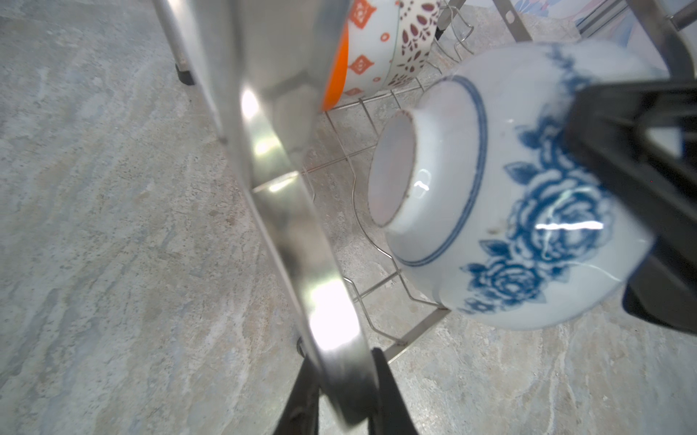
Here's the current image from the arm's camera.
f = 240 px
Prompt: Check which of the blue-white floral bowl located at [509, 196] and the surface at [88, 314] is farther from the camera.
Response: The surface at [88, 314]

Prompt: Which one is deeper in the image, the surface at [539, 368] or the surface at [543, 74]?
Response: The surface at [539, 368]

Prompt: At what distance from the camera does the surface at [610, 34] appear?
Response: 512 mm

